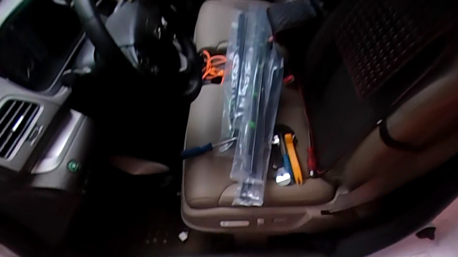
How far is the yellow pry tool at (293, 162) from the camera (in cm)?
90.8
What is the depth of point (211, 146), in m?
0.854
